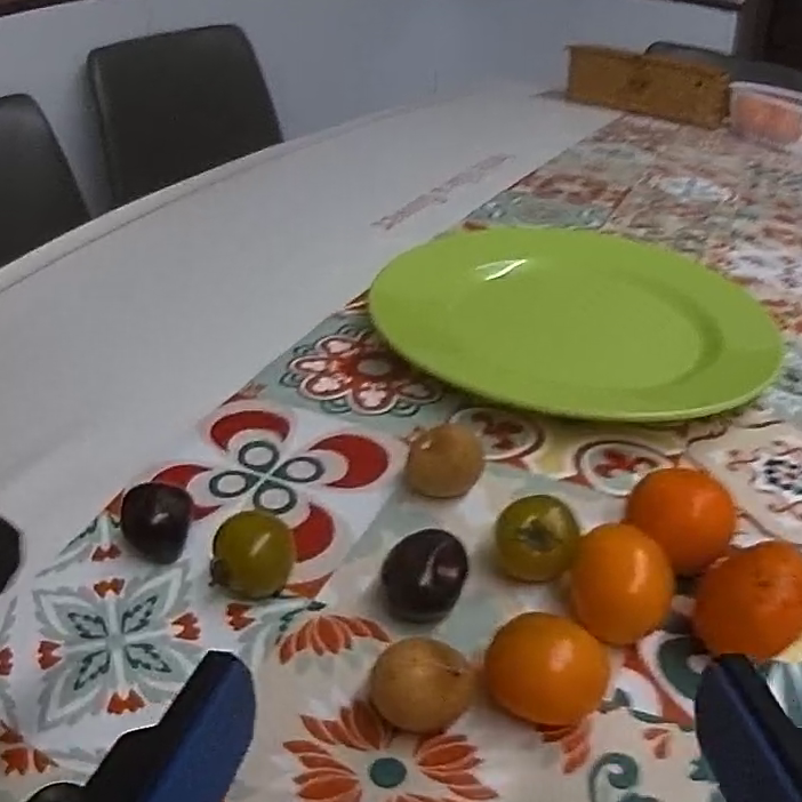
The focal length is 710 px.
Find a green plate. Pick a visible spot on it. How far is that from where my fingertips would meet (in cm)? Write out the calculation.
Where the fingertips would meet: at (481, 658), depth: about 12.9 cm
Green plate: at (579, 325), depth: about 37.4 cm
Ahead = object depth - fingertip depth = 37.4 - 12.9 = 24.5 cm
Right of the fingertips: about 5.5 cm
Down from the fingertips: about -11.2 cm
Straight-line distance = sqrt(ahead^2 + right^2 + down^2) = sqrt(24.5^2 + 5.5^2 + (-11.2)^2) = 27.5 cm
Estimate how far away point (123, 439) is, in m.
0.285
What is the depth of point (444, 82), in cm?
198.6
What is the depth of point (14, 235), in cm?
72.7
